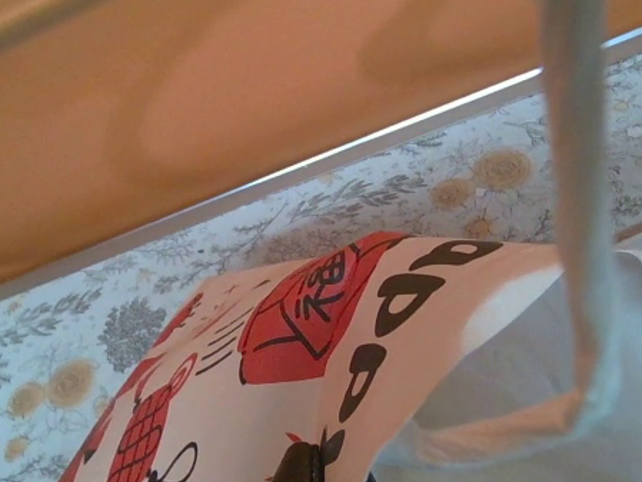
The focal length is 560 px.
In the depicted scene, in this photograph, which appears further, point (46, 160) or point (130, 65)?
point (46, 160)

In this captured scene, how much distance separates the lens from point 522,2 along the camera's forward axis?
43.8 cm

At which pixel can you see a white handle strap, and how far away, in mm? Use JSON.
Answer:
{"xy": [568, 152], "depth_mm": 395}

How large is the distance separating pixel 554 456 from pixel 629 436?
37mm

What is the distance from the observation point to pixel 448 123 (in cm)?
45.3

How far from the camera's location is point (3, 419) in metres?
0.412

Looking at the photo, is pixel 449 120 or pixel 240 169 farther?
pixel 240 169

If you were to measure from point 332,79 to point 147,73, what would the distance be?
0.142 m

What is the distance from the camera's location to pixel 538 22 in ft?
1.484

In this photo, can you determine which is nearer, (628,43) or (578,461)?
(578,461)

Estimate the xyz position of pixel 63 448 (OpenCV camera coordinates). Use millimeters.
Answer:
(-182, 146, 380)

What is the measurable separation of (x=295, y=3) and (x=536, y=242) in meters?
0.235

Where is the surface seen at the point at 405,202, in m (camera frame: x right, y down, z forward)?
(0.062, -0.028, 0.418)

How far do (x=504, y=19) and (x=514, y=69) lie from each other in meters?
0.047

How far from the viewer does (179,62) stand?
0.418 m

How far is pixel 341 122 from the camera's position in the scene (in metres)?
0.484

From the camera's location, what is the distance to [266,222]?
44.9 centimetres

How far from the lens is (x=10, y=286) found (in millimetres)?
508
